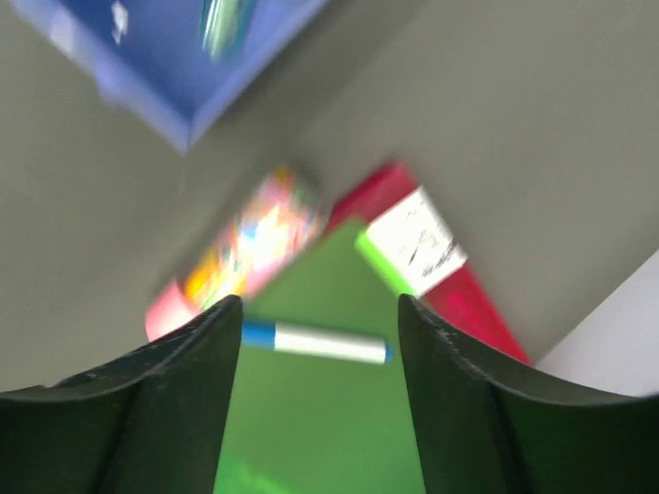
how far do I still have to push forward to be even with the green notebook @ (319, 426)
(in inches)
It's 0.8 in.

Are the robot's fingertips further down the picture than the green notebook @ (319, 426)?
No.

